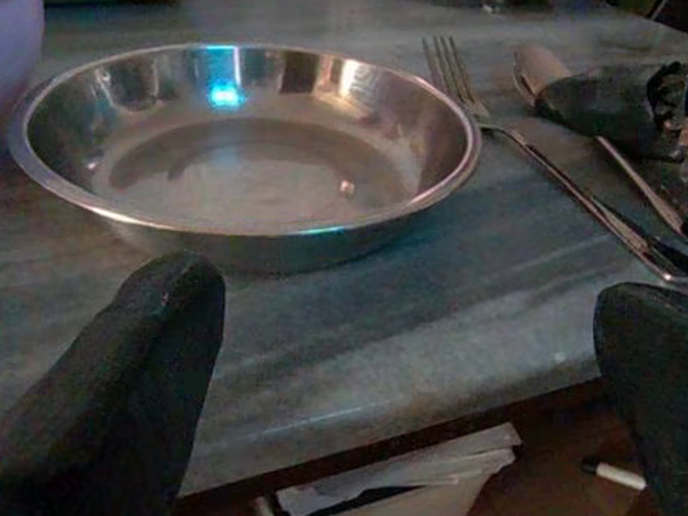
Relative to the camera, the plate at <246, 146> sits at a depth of 237 mm.
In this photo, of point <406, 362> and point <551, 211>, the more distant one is point <551, 211>.
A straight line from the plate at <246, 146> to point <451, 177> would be 97 mm long.
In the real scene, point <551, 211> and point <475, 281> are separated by 60 mm, point to point.
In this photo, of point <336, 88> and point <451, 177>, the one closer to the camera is point <451, 177>.
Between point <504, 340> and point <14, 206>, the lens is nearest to point <504, 340>.
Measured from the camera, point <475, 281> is 184 mm away.
